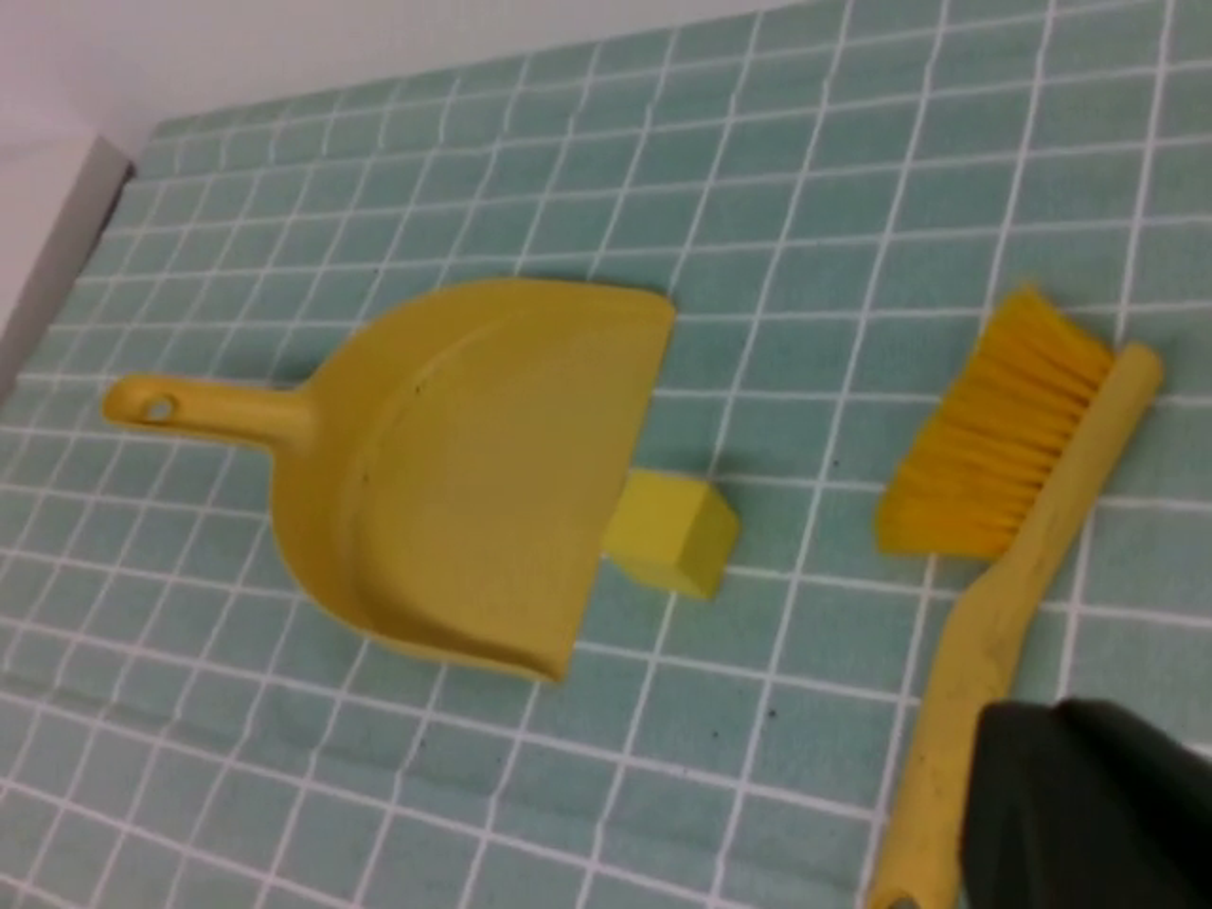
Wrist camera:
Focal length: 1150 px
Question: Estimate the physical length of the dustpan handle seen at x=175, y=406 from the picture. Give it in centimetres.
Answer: Around 9.6cm, longest side.

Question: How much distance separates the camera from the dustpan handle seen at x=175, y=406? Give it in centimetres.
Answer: Looks like 53.3cm.

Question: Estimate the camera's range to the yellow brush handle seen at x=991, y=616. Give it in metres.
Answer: It's about 0.372m away.

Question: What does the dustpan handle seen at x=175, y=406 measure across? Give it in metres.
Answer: roughly 0.025m

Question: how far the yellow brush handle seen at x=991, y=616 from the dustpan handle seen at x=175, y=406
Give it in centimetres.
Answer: Straight line: 36.9cm.

